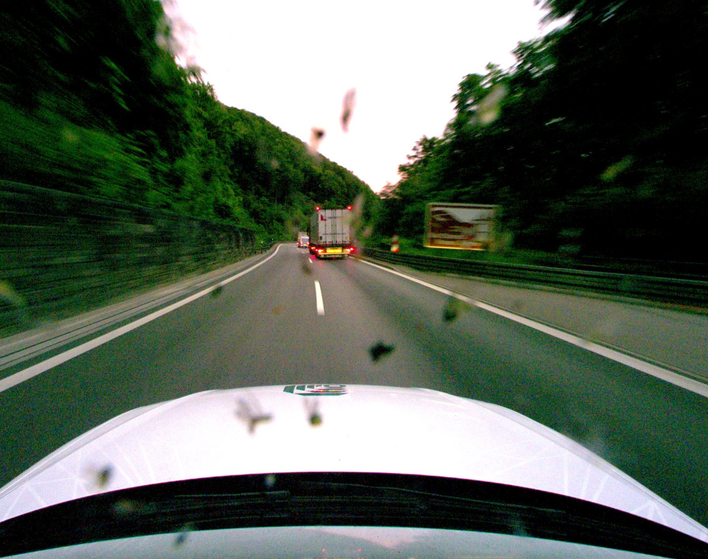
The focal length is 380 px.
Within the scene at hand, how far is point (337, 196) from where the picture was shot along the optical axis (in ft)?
91.3

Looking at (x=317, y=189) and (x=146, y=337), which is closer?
(x=146, y=337)

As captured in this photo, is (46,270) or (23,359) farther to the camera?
(46,270)

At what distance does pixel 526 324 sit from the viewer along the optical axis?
710 centimetres

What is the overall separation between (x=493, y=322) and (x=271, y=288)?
7261 mm

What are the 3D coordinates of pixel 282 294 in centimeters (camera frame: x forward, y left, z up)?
(1116, 212, -41)

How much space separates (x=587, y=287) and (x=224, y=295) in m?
11.1

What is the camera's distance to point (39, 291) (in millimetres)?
6353

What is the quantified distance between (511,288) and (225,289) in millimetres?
9632

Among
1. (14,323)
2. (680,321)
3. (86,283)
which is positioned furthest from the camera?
(680,321)

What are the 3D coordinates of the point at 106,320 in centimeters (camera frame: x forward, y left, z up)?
(735, 502, -84)

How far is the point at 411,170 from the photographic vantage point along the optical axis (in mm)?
61860

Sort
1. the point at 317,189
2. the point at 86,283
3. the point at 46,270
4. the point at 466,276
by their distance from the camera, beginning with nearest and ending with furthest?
1. the point at 46,270
2. the point at 86,283
3. the point at 466,276
4. the point at 317,189

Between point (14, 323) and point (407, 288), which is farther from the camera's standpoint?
point (407, 288)

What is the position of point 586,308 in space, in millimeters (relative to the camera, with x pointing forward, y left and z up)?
(9940, -5441, -631)

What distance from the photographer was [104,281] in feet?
27.8

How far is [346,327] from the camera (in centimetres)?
688

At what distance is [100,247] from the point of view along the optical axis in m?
8.32

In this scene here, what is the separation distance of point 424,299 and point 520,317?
275 centimetres

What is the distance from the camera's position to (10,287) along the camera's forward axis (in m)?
5.72

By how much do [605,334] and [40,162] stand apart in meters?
13.7

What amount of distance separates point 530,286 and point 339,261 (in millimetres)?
13680

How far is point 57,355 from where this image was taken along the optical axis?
5.15m
